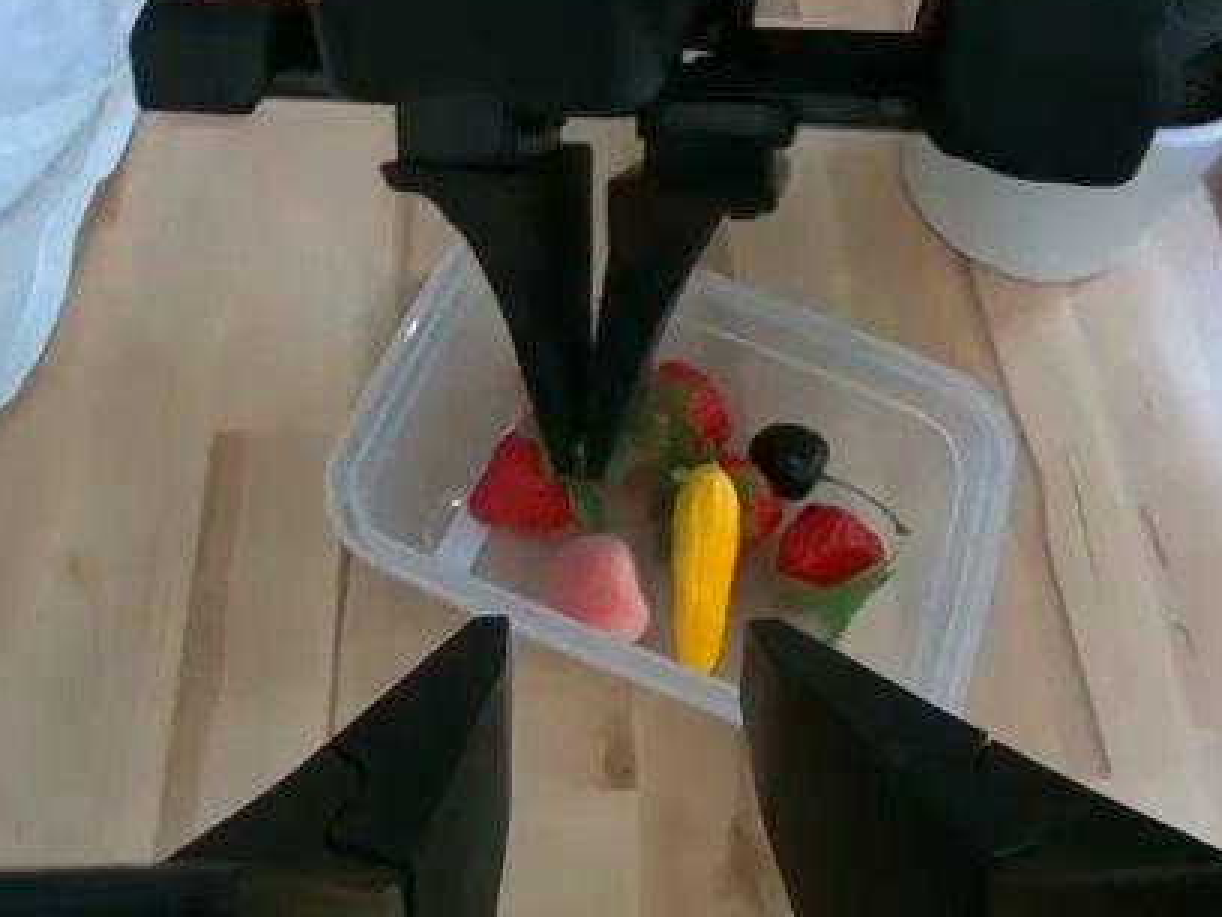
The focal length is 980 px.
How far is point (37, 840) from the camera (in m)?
0.257
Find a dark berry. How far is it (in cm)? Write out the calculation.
Location: (789, 457)
Endpoints: (769, 426), (816, 485)
Size in pixels = √((816 - 769)² + (485 - 426)²) = 75 px
Physical size ≈ 2.3 cm
Depth = focal length · physical size / size in pixels = 980 · 2.3 / 75 = 30.1 cm
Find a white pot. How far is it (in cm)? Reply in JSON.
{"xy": [1073, 211], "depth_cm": 35.0}
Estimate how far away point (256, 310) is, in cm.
33.3
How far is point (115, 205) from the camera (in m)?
0.346
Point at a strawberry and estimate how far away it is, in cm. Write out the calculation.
Location: (519, 492)
Endpoints: (483, 468), (593, 523)
Size in pixels = √((593 - 483)² + (523 - 468)²) = 123 px
Physical size ≈ 3.8 cm
Depth = focal length · physical size / size in pixels = 980 · 3.8 / 123 = 30.3 cm
